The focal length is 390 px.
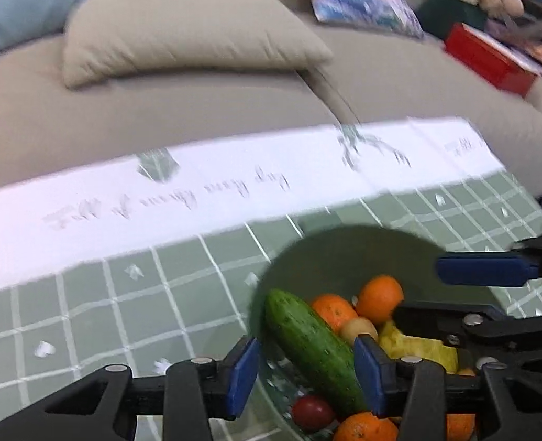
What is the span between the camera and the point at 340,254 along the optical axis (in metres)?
0.300

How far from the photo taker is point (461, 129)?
2.054 feet

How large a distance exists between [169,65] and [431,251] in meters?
0.481

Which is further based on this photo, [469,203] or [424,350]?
[469,203]

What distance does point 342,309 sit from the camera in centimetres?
28.8

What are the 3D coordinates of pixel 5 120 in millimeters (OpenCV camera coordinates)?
(-400, -156, 473)

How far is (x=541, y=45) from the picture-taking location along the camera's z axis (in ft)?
3.333

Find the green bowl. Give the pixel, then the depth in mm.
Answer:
[304,262], 282 mm

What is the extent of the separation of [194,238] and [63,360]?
168mm

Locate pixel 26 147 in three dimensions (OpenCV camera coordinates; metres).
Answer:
(-0.326, -0.102, 0.440)

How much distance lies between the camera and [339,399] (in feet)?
0.771

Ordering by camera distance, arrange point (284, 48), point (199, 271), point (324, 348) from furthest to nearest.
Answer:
1. point (284, 48)
2. point (199, 271)
3. point (324, 348)

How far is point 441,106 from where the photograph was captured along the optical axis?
2.277 feet

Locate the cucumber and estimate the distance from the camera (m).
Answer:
[317, 352], 0.239 m

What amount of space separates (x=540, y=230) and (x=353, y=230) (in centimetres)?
36.0

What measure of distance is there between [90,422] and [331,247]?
0.244m

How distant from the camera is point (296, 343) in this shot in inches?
9.54

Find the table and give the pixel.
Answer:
[42,320]

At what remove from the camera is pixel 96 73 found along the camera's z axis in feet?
1.721

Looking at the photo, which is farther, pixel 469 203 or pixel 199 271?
pixel 469 203
